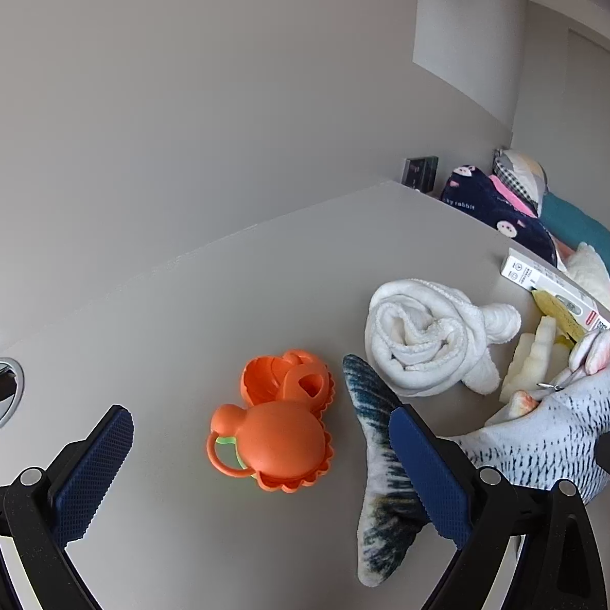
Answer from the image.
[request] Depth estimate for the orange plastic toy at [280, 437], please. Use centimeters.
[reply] 12 cm
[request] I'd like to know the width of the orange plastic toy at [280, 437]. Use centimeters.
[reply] 5 cm
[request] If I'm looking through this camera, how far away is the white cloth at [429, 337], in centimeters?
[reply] 13 cm
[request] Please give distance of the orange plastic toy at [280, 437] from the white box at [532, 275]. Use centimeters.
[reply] 33 cm
